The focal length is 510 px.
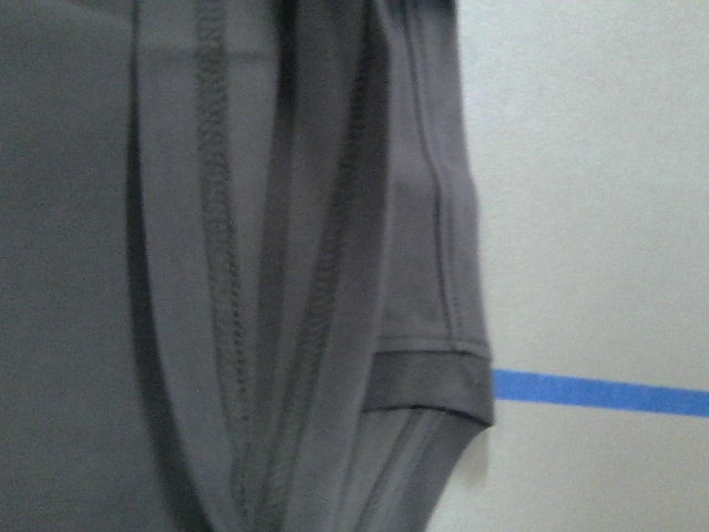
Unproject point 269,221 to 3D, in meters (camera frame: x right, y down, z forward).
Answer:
(-0.024, -0.012, 0.141)

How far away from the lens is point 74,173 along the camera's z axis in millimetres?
127

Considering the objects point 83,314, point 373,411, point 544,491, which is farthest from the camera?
point 544,491

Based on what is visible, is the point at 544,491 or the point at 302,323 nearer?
the point at 302,323

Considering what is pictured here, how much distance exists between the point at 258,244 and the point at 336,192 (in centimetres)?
2.6

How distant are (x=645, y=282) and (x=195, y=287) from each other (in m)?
0.157

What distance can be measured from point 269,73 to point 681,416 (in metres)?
0.191

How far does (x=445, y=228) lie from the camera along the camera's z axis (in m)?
0.157

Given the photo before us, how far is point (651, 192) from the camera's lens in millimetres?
187

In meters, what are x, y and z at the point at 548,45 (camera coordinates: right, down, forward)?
(0.065, -0.074, 0.173)

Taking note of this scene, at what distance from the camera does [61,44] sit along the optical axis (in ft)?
0.412

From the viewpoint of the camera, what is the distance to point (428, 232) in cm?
15.5

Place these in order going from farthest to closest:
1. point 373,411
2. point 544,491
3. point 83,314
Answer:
point 544,491, point 373,411, point 83,314

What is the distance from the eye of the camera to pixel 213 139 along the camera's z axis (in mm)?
136

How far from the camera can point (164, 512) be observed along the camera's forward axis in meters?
0.134

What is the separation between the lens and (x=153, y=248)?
13.2 cm

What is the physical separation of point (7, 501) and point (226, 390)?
0.187ft

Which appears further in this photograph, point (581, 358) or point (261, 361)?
point (581, 358)

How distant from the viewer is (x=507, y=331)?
0.169 m

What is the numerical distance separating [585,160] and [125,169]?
14.7cm

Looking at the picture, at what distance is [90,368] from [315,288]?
0.061 metres

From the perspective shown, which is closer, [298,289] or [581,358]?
[298,289]

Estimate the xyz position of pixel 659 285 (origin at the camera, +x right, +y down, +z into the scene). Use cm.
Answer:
(11.2, 0.8, 18.9)
